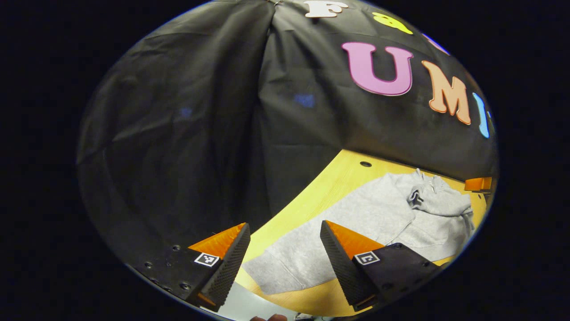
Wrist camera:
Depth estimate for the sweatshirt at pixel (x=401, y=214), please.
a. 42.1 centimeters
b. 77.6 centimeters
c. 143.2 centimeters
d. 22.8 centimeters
d. 22.8 centimeters
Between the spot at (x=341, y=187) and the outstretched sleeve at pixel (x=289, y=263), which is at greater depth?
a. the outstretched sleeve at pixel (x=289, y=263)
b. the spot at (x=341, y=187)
b. the spot at (x=341, y=187)
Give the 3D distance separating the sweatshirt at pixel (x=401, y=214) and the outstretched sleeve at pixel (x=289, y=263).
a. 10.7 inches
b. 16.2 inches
a. 10.7 inches
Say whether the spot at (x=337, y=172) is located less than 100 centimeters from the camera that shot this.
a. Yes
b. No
a. Yes
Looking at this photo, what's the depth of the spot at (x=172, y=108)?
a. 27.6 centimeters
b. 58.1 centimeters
a. 27.6 centimeters
